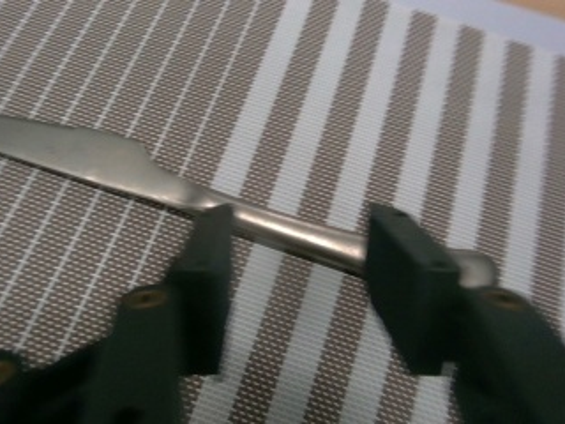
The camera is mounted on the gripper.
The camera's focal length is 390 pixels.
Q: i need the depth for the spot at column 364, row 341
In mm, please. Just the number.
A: 130
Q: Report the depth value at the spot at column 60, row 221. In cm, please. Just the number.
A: 13.2
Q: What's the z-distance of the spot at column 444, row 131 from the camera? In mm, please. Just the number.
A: 160
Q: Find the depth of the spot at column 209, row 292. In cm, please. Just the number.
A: 7.2
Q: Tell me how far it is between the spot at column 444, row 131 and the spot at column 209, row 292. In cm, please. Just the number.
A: 12.8
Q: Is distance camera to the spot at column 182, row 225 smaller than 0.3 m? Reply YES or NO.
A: YES
